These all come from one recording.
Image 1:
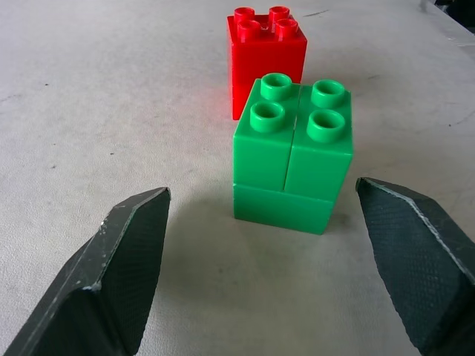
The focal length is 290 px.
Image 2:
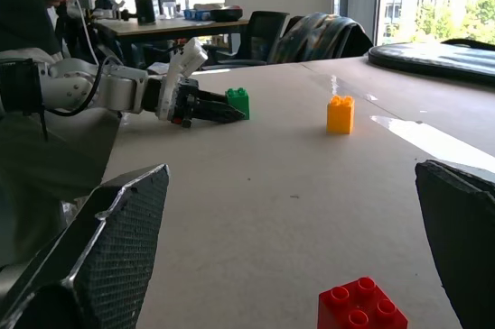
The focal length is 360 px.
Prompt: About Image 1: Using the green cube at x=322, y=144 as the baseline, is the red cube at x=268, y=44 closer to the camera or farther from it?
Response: farther

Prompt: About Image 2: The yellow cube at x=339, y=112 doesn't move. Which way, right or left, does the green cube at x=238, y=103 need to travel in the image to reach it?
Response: right

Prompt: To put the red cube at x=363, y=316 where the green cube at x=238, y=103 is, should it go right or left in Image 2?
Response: left

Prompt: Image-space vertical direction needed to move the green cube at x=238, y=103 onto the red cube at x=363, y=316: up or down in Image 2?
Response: down

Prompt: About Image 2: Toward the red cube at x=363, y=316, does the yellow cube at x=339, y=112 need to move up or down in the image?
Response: down

